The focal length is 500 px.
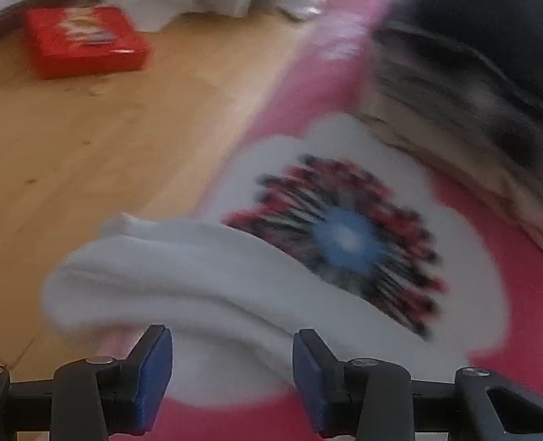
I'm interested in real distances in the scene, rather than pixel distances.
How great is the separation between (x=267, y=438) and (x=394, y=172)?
19.9cm

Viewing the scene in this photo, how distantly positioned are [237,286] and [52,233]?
58.0 centimetres

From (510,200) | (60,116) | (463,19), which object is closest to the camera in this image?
(463,19)

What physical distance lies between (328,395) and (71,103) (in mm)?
925

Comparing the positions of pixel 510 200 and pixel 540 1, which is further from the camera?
pixel 510 200

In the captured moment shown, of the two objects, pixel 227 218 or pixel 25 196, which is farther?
pixel 25 196

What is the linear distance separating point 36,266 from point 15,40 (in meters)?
0.555

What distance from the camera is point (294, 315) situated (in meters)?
0.223

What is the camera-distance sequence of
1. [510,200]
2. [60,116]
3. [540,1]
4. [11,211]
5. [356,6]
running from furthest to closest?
[60,116]
[11,211]
[356,6]
[510,200]
[540,1]

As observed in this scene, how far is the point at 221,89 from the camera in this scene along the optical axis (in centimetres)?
111.4

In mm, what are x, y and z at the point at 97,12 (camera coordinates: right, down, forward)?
(-383, -468, 1013)

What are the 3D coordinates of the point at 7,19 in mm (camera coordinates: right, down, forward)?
(-544, -424, 888)

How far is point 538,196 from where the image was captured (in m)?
0.341

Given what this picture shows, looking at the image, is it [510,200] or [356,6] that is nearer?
[510,200]

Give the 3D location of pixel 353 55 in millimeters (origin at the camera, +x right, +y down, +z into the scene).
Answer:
(75, -147, 432)

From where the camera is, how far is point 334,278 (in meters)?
0.246

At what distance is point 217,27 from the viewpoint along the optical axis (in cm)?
128.5

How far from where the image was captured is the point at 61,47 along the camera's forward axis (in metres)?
0.894

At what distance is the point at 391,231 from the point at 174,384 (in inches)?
6.01

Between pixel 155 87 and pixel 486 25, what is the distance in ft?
2.840

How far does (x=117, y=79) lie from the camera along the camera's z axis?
986mm

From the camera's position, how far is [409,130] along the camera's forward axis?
1.107ft

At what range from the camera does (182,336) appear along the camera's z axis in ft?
0.693
